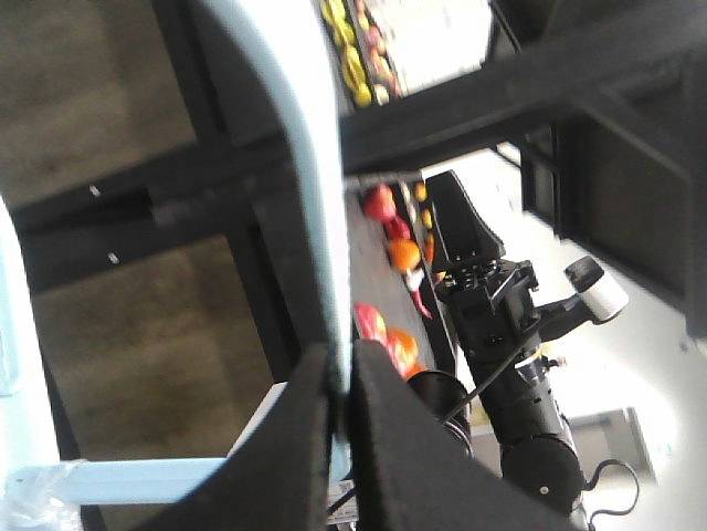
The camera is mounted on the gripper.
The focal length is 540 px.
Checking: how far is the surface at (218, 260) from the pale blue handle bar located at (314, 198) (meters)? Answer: around 0.872 meters
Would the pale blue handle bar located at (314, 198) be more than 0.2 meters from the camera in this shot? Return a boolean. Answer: false
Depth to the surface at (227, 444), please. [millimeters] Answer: around 976 millimeters
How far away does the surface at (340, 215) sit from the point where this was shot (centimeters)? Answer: around 9.3 centimeters
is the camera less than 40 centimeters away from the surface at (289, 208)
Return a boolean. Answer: false
